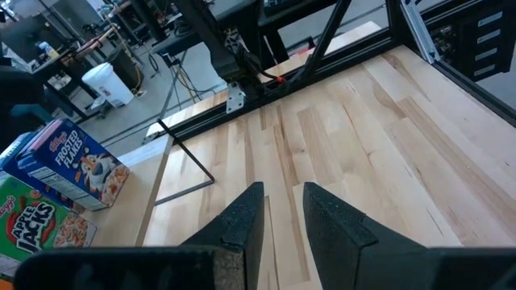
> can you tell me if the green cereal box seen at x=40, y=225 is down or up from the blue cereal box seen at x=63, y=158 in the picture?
down
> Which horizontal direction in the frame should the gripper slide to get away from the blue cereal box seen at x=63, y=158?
right
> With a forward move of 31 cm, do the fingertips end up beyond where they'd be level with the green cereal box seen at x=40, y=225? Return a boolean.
true
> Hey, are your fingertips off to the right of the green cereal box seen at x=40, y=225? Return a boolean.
true
